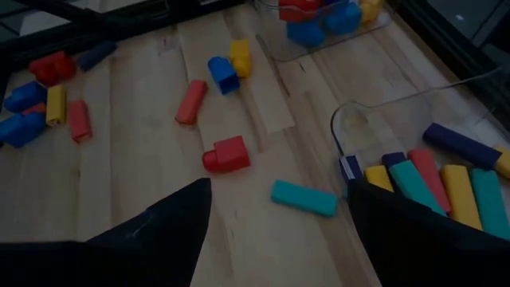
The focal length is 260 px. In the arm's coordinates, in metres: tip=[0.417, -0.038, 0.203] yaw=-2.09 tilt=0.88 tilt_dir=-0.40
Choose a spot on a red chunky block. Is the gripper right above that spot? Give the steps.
Red chunky block: at (227, 154)
Spot straight below the gripper: (293, 252)
Gap right in the picture ≈ -0.075 m
Gap up in the picture ≈ 0.113 m
Picture right, in the arm's axes = (cos(yaw), sin(yaw)) = (cos(-2.09), sin(-2.09)) = (-0.496, -0.868)
Picture up, in the arm's axes = (-sin(yaw), cos(yaw)) = (0.868, -0.496)
Move = gap right × picture right + gap up × picture up = -0.075 × (-0.496, -0.868) + 0.113 × (0.868, -0.496) = (0.135, 0.009) m
Target = tip + move = (0.417, -0.038) + (0.135, 0.009) = (0.552, -0.029) m
Distance to move = √(0.135² + 0.009²) = 0.135 m
Lined up (within 0.02 m)? 0.135 ≥ 0.02, so no
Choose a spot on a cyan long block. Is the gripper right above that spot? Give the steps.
Cyan long block: at (303, 198)
Spot straight below the gripper: (293, 252)
Gap right in the picture ≈ 0.015 m
Gap up in the picture ≈ 0.058 m
Picture right, in the arm's axes = (cos(yaw), sin(yaw)) = (cos(-2.09), sin(-2.09)) = (-0.496, -0.868)
Picture up, in the arm's axes = (-sin(yaw), cos(yaw)) = (0.868, -0.496)
Move = gap right × picture right + gap up × picture up = 0.015 × (-0.496, -0.868) + 0.058 × (0.868, -0.496) = (0.043, -0.042) m
Target = tip + move = (0.417, -0.038) + (0.043, -0.042) = (0.460, -0.080) m
Distance to move = √(0.043² + (-0.042)²) = 0.060 m
Lined up (within 0.02 m)? 0.060 ≥ 0.02, so no
